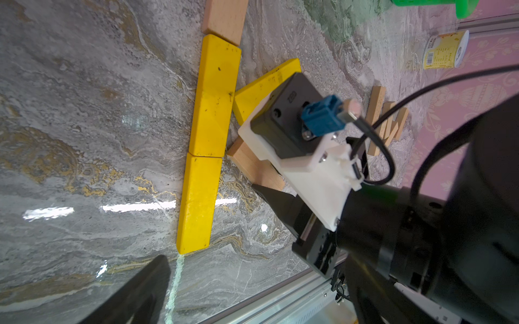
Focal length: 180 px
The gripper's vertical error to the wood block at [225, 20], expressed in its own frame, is 11.5 cm up.
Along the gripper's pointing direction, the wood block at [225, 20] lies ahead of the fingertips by 11.1 cm.
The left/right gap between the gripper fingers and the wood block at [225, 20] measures 2.5 cm to the left.
